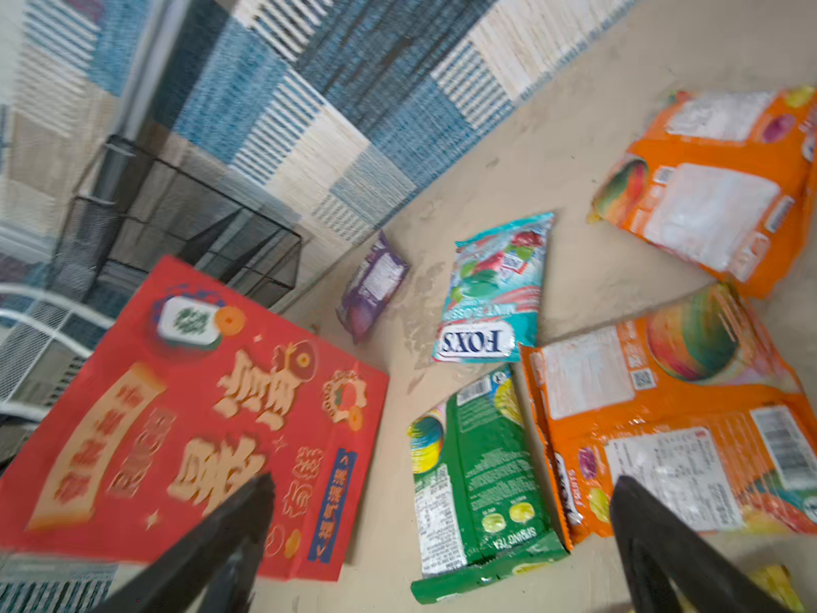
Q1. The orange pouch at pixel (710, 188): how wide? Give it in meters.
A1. Just about 0.125 m.

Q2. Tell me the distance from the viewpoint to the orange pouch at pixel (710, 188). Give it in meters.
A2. Depth: 0.237 m.

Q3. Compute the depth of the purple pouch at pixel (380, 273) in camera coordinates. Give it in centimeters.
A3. 52.9 cm.

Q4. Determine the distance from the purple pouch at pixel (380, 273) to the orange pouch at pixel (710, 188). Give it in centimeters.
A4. roughly 40.5 cm

